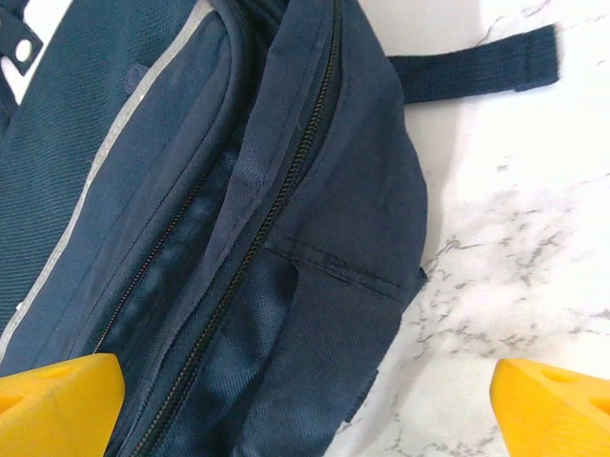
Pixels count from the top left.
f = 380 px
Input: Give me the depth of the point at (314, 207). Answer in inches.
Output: 5.1in.
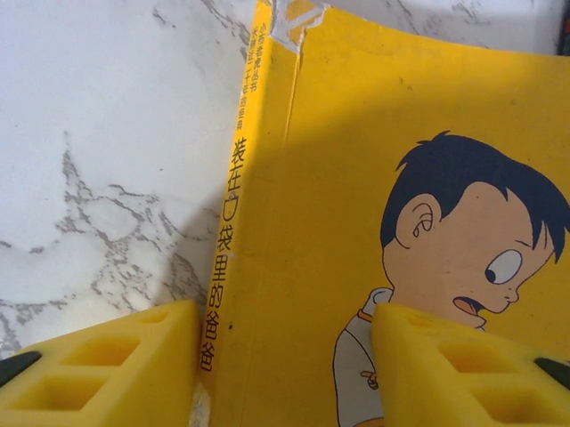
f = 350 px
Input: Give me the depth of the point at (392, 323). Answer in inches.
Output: 3.1in.
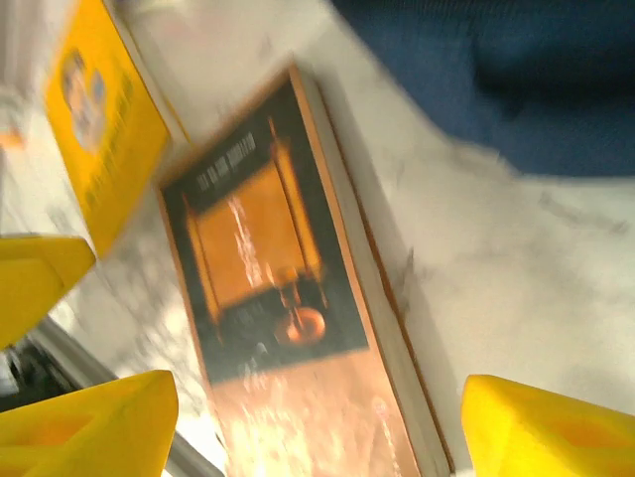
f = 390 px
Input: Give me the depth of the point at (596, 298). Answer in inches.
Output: 5.5in.
